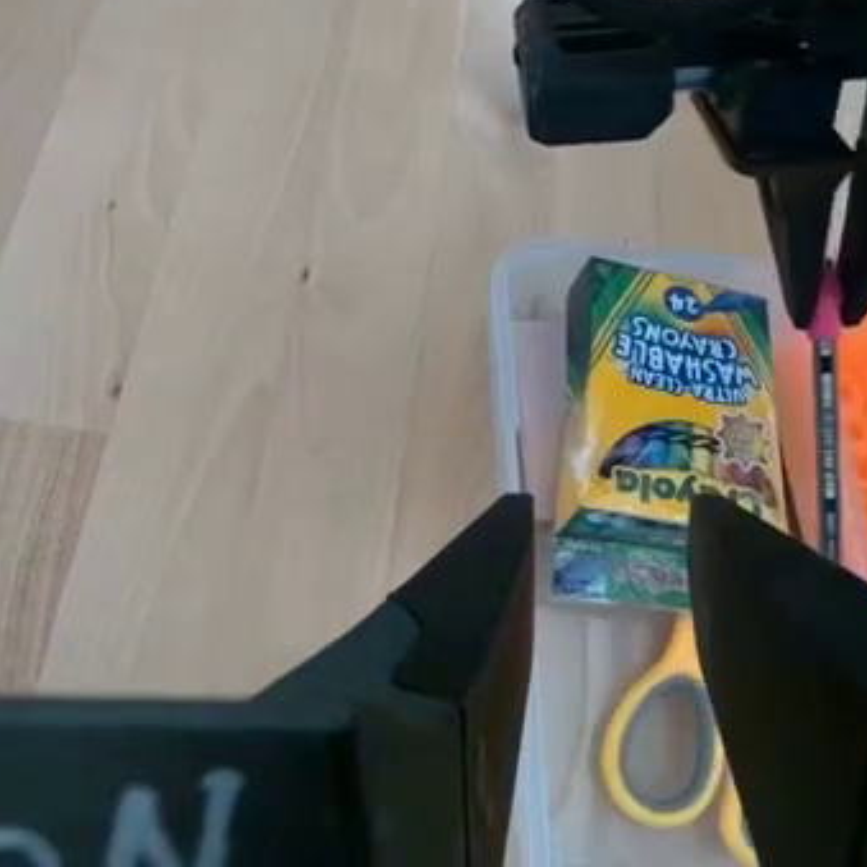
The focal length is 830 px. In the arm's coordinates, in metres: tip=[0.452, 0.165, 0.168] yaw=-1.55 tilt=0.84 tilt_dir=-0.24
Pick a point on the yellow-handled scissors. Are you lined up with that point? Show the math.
Yellow-handled scissors: at (673, 812)
Spot straight below the gripper: (405, 695)
Gap right in the picture ≈ 0.087 m
Gap up in the picture ≈ -0.033 m
Picture right, in the arm's axes = (cos(yaw), sin(yaw)) = (cos(-1.55), sin(-1.55)) = (0.021, -1.000)
Picture up, in the arm's axes = (-sin(yaw), cos(yaw)) = (1.000, 0.021)
Move = gap right × picture right + gap up × picture up = 0.087 × (0.021, -1.000) + (-0.033) × (1.000, 0.021) = (-0.031, -0.088) m
Goal = tip + move = (0.452, 0.165) + (-0.031, -0.088) = (0.421, 0.077) m
Distance to move = √((-0.031)² + (-0.088)²) = 0.093 m
Lined up (within 0.02 m)? 0.093 ≥ 0.02, so no
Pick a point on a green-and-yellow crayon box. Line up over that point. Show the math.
Green-and-yellow crayon box: at (673, 418)
Spot straight below the gripper: (405, 695)
Gap right in the picture ≈ 0.077 m
Gap up in the picture ≈ 0.086 m
Picture right, in the arm's axes = (cos(yaw), sin(yaw)) = (cos(-1.55), sin(-1.55)) = (0.021, -1.000)
Picture up, in the arm's axes = (-sin(yaw), cos(yaw)) = (1.000, 0.021)
Move = gap right × picture right + gap up × picture up = 0.077 × (0.021, -1.000) + 0.086 × (1.000, 0.021) = (0.088, -0.075) m
Goal = tip + move = (0.452, 0.165) + (0.088, -0.075) = (0.540, 0.090) m
Distance to move = √(0.088² + (-0.075)²) = 0.116 m
Lined up to begin with (within 0.02 m)? 0.116 ≥ 0.02, so no
